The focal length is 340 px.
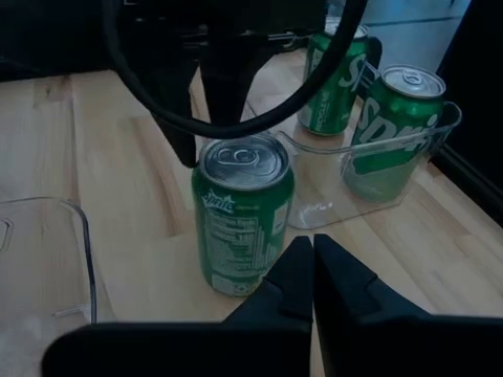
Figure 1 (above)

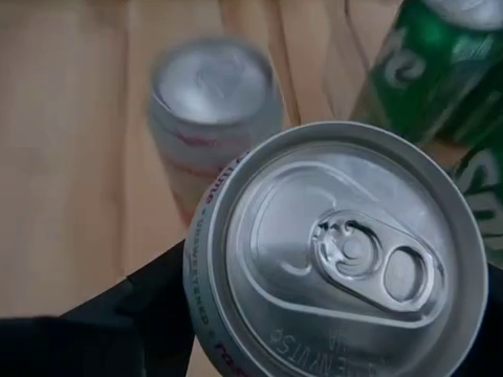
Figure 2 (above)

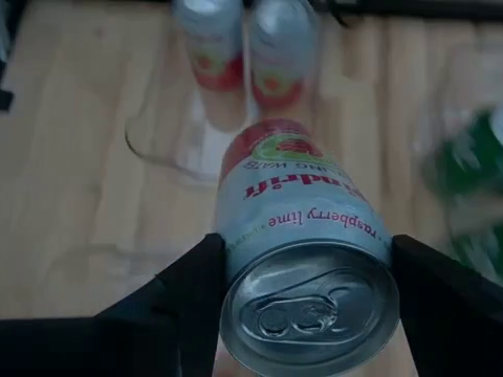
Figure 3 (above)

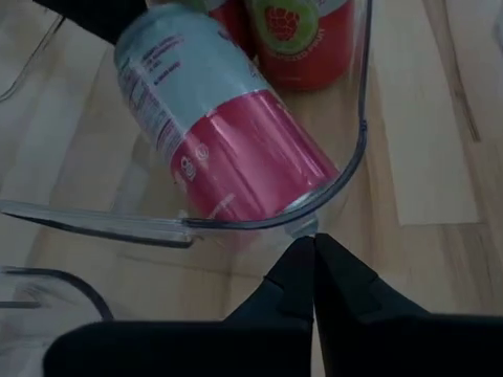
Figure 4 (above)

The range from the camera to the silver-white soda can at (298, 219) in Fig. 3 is 9.4 centimeters.
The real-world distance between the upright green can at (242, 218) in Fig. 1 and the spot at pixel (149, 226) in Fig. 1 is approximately 15.1 centimeters.
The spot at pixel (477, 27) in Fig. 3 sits 45.7 centimeters from the camera.
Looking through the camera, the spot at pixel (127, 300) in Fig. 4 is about 20.1 centimeters away.
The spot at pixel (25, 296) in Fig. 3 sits 36.7 centimeters from the camera.
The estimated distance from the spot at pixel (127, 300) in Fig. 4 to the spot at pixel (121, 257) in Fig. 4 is 2.7 centimeters.
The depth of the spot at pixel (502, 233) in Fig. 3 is 26.3 centimeters.
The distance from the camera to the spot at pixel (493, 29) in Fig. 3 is 45.6 centimeters.
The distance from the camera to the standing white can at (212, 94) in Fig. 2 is 14.5 centimeters.
